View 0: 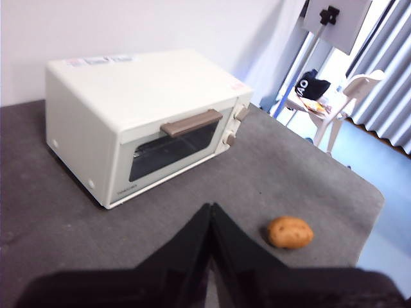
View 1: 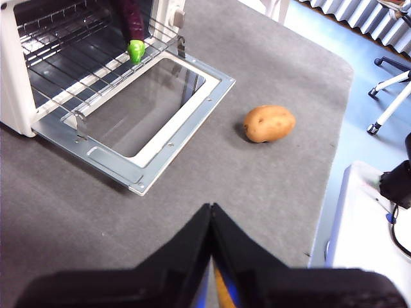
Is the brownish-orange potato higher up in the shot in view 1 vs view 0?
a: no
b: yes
b
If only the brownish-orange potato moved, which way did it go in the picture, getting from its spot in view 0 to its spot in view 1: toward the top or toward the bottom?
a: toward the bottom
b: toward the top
b
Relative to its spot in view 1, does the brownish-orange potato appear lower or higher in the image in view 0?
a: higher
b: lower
b
